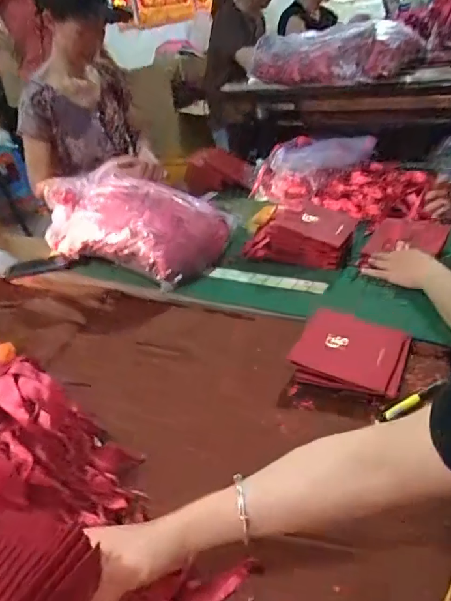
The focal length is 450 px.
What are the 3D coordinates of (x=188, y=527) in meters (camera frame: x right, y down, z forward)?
(-0.033, 0.201, 0.401)

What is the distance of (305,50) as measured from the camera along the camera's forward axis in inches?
59.24

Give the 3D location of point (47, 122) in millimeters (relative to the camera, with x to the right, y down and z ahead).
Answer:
(-561, -561, 1435)

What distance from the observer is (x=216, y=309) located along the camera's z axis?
33.83 inches

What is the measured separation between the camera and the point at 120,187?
1.01 m

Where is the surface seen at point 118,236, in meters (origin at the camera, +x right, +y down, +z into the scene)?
(-0.226, -0.135, 0.961)

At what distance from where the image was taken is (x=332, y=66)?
145.8 centimetres

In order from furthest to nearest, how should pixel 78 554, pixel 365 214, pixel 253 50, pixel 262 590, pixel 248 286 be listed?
pixel 253 50, pixel 365 214, pixel 248 286, pixel 262 590, pixel 78 554

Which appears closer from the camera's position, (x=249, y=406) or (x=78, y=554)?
(x=78, y=554)

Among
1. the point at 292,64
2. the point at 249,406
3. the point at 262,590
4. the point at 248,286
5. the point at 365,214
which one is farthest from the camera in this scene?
the point at 292,64

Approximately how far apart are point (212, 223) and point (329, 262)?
0.27 metres

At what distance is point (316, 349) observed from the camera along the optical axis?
26.95 inches

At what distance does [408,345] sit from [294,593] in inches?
14.81

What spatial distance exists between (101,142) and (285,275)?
1.01 m

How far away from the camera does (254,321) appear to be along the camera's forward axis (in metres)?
0.82

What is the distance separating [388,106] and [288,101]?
1.050 feet

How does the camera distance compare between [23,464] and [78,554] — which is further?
[23,464]

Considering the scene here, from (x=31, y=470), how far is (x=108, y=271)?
27.22 inches

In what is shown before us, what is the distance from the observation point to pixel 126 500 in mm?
503

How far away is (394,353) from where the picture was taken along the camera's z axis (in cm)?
65.8

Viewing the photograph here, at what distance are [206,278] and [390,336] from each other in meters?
0.40

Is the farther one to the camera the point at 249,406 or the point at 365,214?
the point at 365,214

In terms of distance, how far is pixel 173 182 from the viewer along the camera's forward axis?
5.395ft
